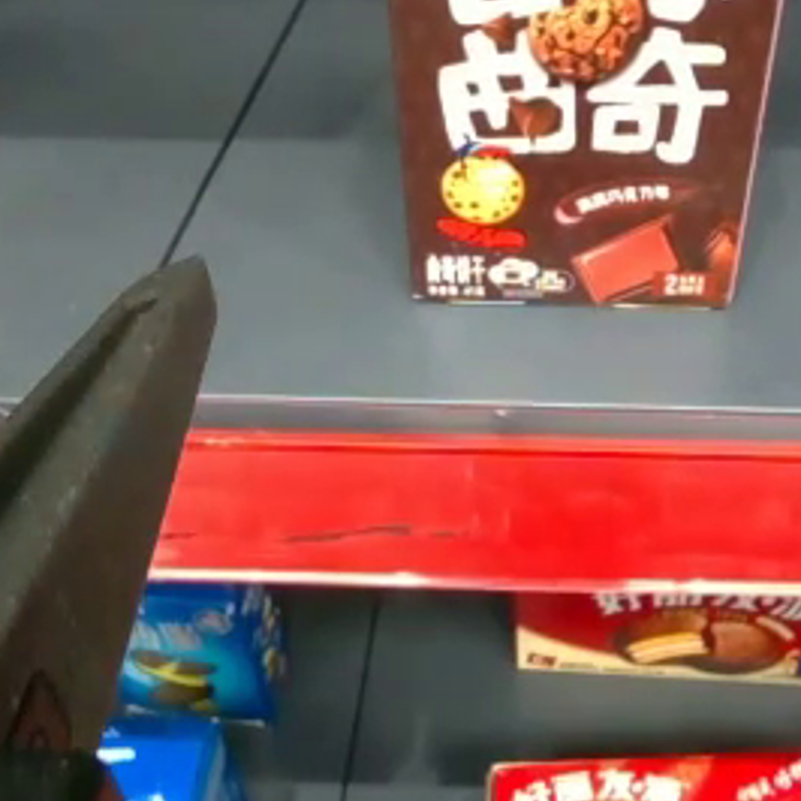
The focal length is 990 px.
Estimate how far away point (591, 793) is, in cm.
49.2
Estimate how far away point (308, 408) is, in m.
0.255
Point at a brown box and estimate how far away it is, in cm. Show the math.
Pixel: (579, 55)
Edges: (392, 45), (772, 45)
Apparent size = 772 − 392 = 380 px
True size ≈ 9.6 cm
Distance from the camera = focal length × true size ÷ apparent size = 990 × 9.6 ÷ 380 = 25.0 cm
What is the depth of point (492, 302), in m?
0.295
